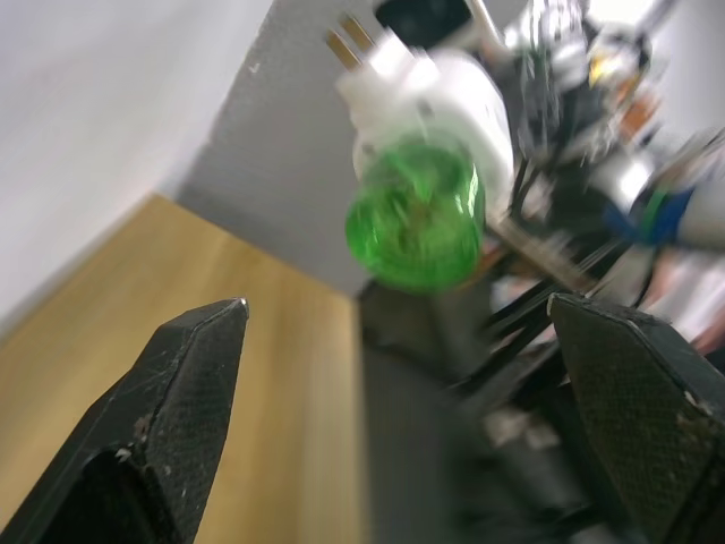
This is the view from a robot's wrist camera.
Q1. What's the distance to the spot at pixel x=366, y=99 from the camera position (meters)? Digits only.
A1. 0.146

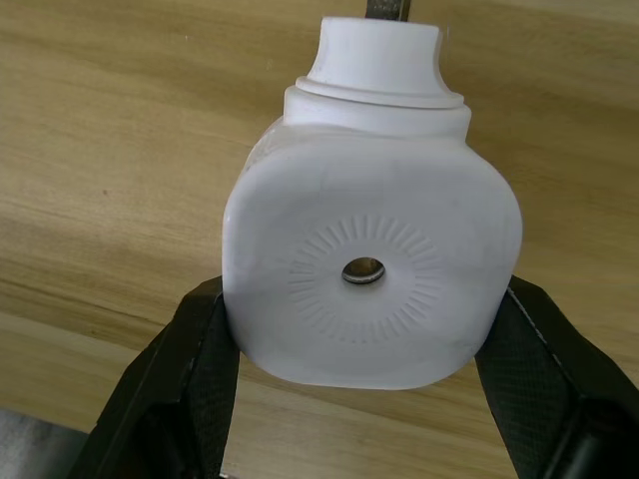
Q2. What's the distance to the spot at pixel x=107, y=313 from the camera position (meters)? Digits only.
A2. 0.154

